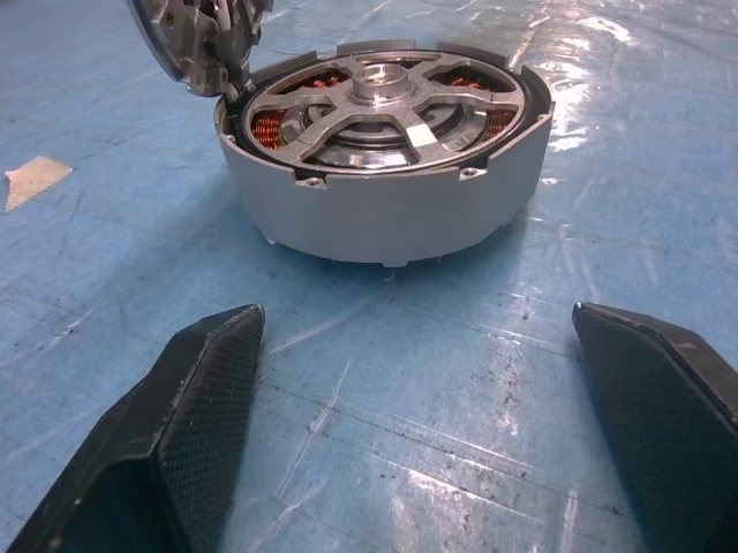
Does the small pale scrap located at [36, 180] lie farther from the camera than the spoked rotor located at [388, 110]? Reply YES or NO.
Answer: YES
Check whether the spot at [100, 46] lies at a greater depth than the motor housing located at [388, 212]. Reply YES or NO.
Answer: YES
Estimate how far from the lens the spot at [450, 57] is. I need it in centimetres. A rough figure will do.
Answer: 15 centimetres from the camera.
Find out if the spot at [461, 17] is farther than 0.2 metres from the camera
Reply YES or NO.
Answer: YES
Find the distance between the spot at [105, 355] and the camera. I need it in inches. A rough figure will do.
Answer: I'd estimate 4 inches.
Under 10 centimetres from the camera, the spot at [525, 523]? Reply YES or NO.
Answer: YES
